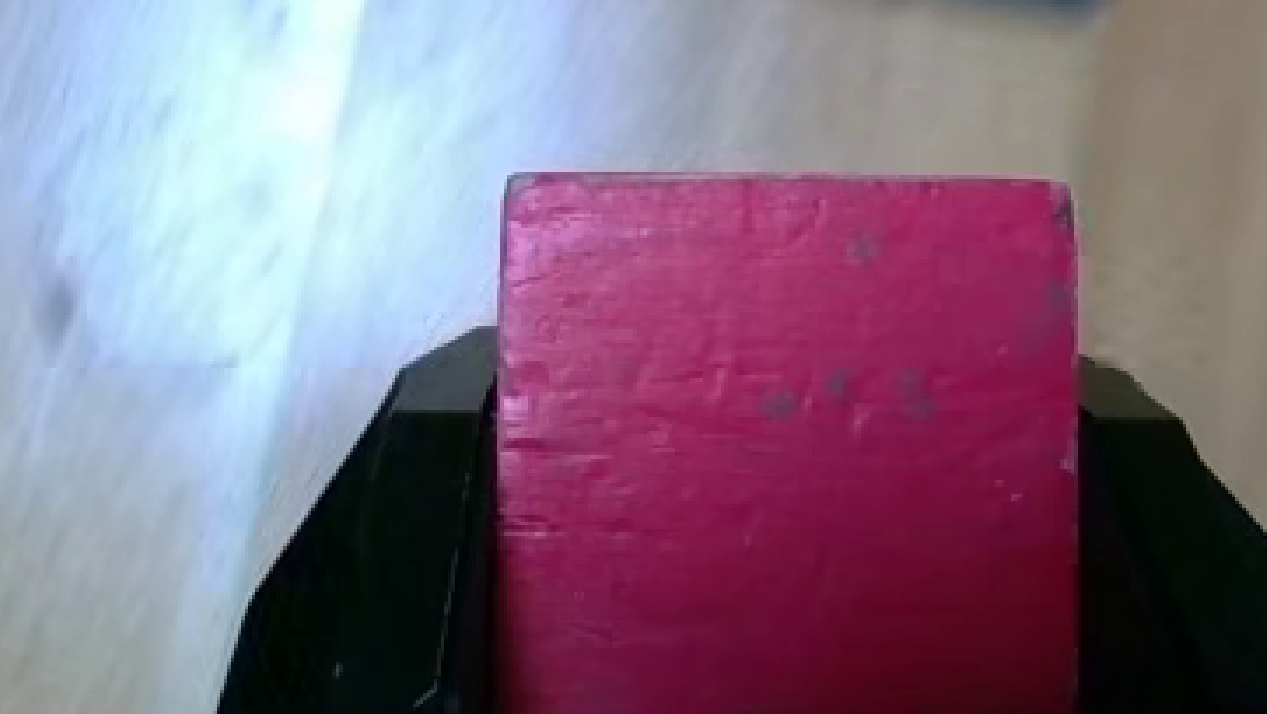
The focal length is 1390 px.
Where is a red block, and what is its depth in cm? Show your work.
Position in the image: (792, 463)
Edge pixels: (495, 463), (1076, 463)
Size in the image = 1076 - 495 = 581 px
Actual size ≈ 4.2 cm
Distance = focal length * actual size / size in the image = 1390 * 4.2 / 581 = 10.0 cm
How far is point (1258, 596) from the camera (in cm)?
8.8
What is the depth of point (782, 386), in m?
0.10
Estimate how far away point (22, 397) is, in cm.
14.9
